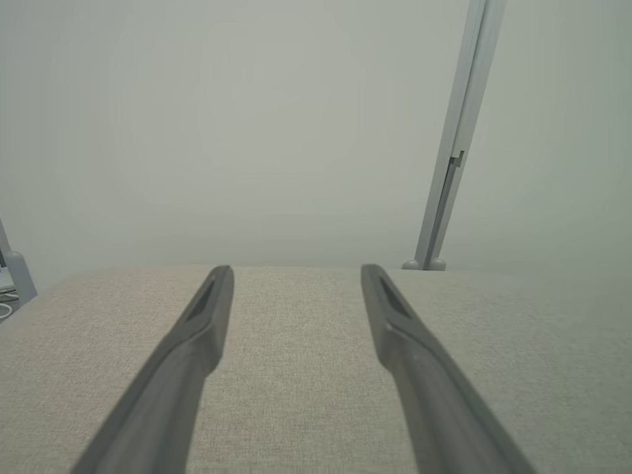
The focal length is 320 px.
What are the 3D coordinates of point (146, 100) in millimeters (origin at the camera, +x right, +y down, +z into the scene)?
(-332, -269, 621)

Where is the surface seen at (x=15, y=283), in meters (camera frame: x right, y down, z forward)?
(-0.736, 0.113, 0.732)

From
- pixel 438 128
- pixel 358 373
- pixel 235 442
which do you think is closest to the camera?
pixel 235 442

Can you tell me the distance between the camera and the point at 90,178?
0.664 metres

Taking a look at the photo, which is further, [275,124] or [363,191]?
[363,191]

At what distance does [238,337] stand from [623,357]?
0.396 meters

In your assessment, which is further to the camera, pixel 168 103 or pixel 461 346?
pixel 168 103

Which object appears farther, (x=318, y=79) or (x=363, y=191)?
(x=363, y=191)

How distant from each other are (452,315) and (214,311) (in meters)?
0.350

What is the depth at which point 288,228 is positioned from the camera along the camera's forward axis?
748mm

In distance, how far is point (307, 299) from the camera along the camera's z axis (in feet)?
1.278

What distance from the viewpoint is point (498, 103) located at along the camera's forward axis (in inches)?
27.12

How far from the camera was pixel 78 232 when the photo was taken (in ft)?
2.319

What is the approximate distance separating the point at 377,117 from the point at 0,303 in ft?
4.024

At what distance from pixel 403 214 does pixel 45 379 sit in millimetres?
692

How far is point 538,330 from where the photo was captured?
35.5cm

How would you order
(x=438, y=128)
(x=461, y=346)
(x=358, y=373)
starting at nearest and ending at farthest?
(x=358, y=373) < (x=461, y=346) < (x=438, y=128)

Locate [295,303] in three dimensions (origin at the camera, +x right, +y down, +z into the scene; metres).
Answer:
(-0.023, 0.078, 0.380)

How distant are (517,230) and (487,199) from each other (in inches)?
4.81

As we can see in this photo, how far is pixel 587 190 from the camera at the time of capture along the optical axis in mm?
767

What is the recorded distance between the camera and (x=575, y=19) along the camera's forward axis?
2.069 feet

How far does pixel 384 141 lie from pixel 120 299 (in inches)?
22.50

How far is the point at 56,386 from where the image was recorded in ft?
0.822
